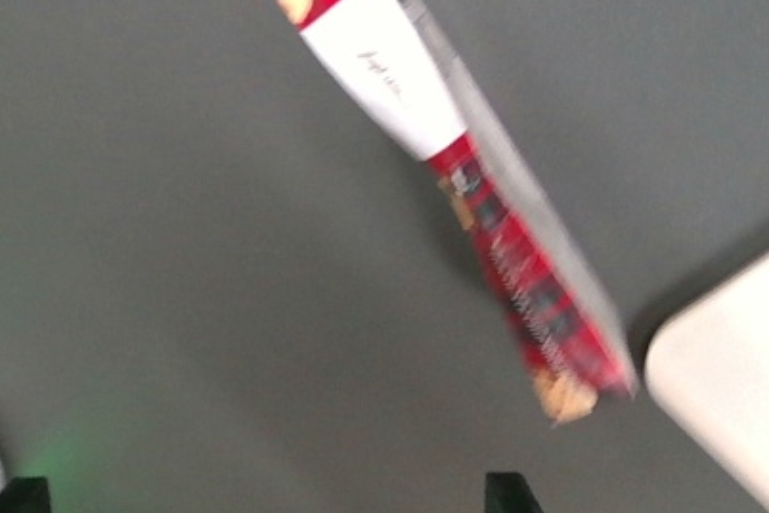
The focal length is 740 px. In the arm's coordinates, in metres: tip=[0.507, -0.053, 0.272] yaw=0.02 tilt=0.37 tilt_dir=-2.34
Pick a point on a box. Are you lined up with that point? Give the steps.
Box: pixel (465, 182)
Going straight down, the gripper lands at: (423, 140)
Gap right in the picture ≈ 0.029 m
Gap up in the picture ≈ 0.004 m
Picture right, in the arm's axes = (cos(yaw), sin(yaw)) = (cos(0.02), sin(0.02)) = (1.000, 0.020)
Picture up, in the arm's axes = (-sin(yaw), cos(yaw)) = (-0.020, 1.000)
Move = gap right × picture right + gap up × picture up = 0.029 × (1.000, 0.020) + 0.004 × (-0.020, 1.000) = (0.029, 0.005) m
Goal = tip + move = (0.507, -0.053) + (0.029, 0.005) = (0.536, -0.048) m
Length of the move = √(0.029² + 0.005²) = 0.029 m
Lined up (within 0.02 m)? 0.029 ≥ 0.02, so no
